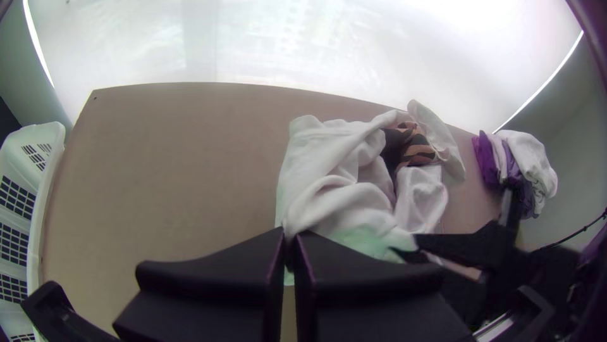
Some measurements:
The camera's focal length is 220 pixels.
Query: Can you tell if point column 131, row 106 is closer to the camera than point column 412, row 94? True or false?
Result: True.
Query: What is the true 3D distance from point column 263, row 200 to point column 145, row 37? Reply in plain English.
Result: About 49.6 cm, straight-line.
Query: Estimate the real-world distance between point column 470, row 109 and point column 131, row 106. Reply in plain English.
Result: 107.8 cm or so.
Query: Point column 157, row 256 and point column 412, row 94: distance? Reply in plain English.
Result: ~70.6 cm
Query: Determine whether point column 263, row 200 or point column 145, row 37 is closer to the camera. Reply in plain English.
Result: Should be point column 263, row 200.
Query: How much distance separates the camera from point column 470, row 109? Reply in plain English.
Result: It's roughly 63.1 cm from the lens.
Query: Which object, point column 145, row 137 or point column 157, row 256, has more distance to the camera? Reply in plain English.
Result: That would be point column 145, row 137.
